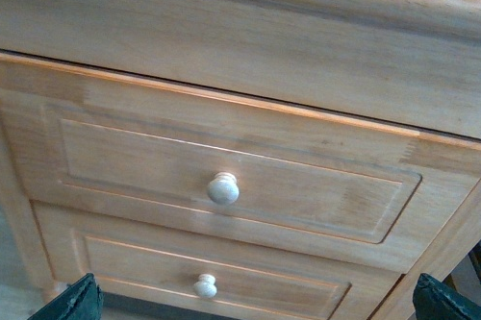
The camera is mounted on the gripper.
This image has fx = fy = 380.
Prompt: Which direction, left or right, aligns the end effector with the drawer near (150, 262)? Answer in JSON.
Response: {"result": "left"}

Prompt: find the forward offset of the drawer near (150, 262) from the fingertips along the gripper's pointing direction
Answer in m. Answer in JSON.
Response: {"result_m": 0.238}

